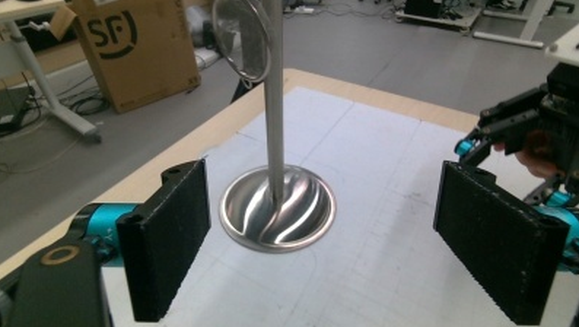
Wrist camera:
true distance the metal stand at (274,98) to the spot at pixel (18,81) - 2.39 metres
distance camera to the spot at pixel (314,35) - 2.63 metres
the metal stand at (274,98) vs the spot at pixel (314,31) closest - the metal stand at (274,98)
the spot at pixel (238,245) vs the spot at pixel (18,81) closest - the spot at pixel (238,245)
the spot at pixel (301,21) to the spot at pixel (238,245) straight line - 2.92 metres
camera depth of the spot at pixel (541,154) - 0.30 metres
